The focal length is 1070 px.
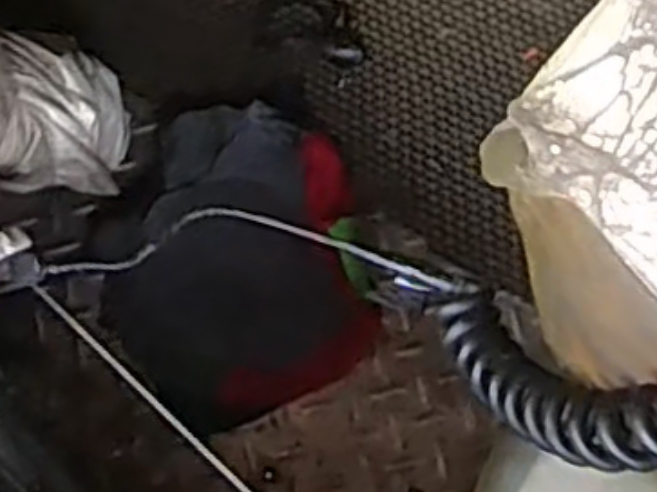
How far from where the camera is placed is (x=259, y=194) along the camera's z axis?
589mm

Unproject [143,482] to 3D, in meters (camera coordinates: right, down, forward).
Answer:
(-0.103, 0.131, 0.601)

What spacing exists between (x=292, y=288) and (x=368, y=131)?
4.17 inches

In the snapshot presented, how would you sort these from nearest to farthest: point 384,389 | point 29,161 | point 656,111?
1. point 656,111
2. point 29,161
3. point 384,389

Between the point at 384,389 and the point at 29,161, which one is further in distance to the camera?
the point at 384,389

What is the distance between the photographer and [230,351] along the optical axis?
23.65 inches

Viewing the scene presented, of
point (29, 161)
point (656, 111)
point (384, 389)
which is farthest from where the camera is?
point (384, 389)

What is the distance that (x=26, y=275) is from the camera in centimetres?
42.5

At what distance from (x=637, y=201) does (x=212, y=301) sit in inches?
13.98

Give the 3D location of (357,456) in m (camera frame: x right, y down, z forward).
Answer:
(0.016, 0.115, 0.587)

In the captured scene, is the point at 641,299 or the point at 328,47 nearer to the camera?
the point at 641,299

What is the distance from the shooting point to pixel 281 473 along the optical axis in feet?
1.93

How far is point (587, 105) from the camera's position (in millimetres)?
303

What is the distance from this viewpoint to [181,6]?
64.0 cm

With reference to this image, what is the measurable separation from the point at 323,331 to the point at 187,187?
11.0cm

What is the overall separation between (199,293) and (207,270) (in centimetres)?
1.4

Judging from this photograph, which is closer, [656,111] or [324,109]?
[656,111]

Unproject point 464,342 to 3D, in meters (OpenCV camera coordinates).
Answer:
(0.048, 0.034, 0.375)

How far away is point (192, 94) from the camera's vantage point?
63.3 cm

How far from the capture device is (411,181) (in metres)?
0.62

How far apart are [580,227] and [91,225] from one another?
1.227 ft

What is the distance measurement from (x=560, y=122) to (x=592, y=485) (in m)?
0.13

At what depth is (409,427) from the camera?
0.59 metres
